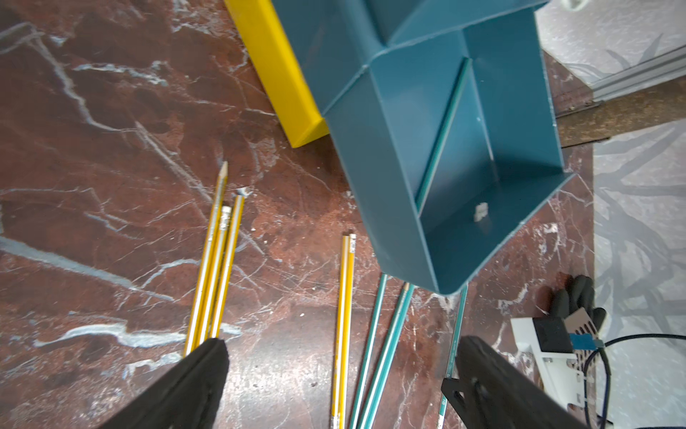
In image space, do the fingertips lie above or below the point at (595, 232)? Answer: below
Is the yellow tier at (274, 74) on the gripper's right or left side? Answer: left
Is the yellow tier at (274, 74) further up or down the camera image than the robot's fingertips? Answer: up
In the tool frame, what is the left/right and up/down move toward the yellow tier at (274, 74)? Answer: left by 5.4 cm; up by 9.5 cm
